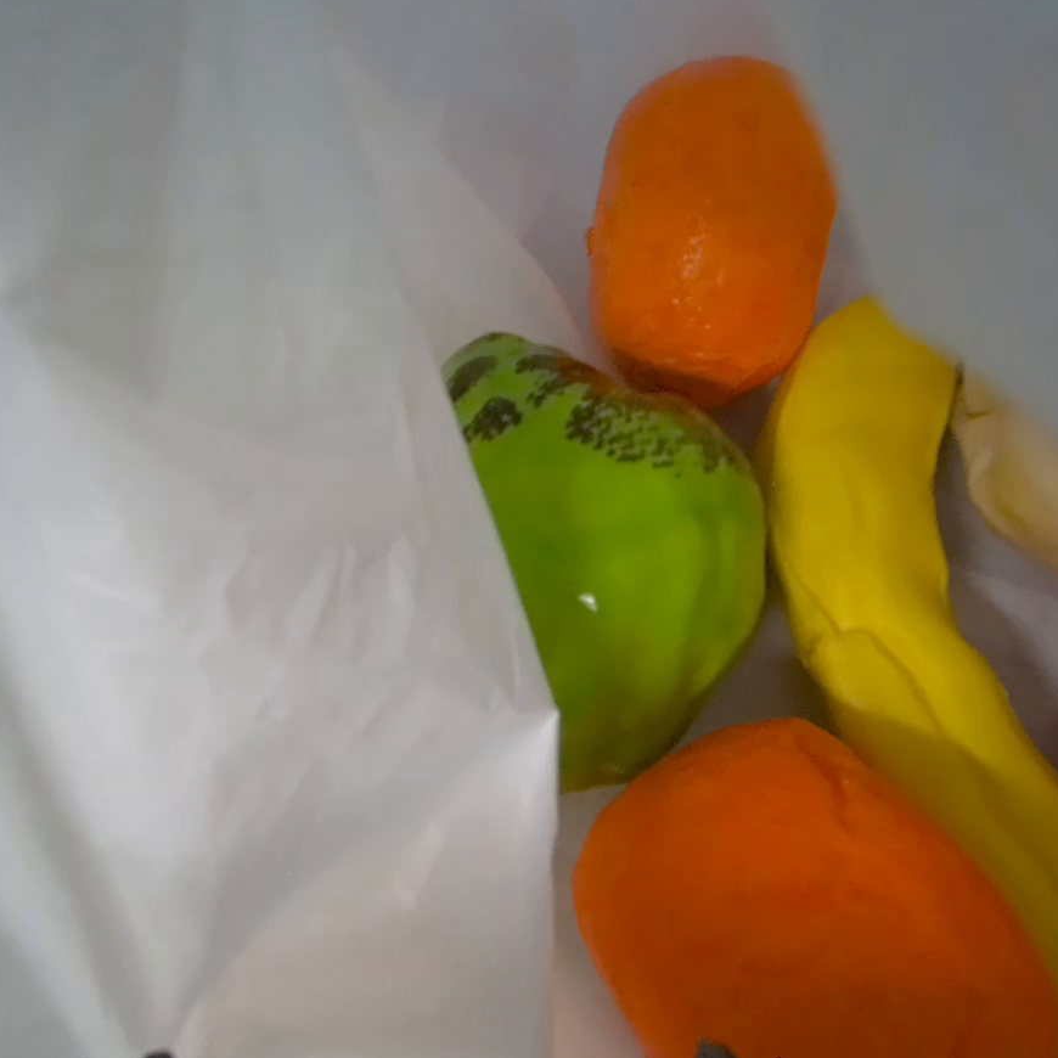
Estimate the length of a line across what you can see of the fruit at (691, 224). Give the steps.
Real size ≈ 4.3 cm
Opposite edges: (597, 204), (826, 253)
Apparent size = √((826 - 597)² + (253 - 204)²) = 234 px
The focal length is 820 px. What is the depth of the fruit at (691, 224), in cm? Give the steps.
Depth = focal length · real size / apparent size = 820 · 4.3 / 234 = 15.1 cm
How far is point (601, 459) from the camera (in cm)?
13.4
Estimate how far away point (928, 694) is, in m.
0.137
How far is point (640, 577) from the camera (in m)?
0.130
